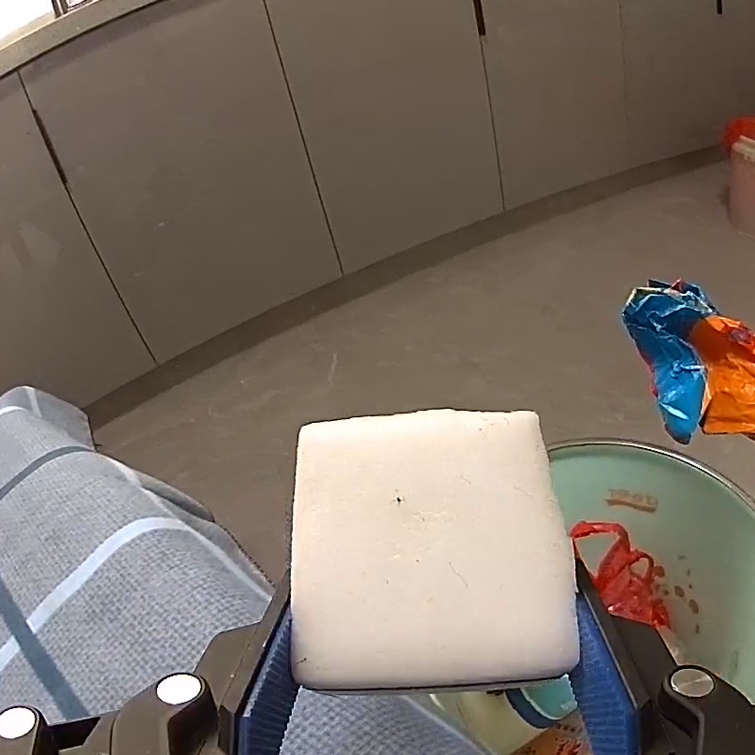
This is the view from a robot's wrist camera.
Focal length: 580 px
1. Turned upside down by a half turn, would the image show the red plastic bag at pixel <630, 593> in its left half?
Yes.
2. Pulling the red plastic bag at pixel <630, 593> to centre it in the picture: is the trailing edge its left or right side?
Right.
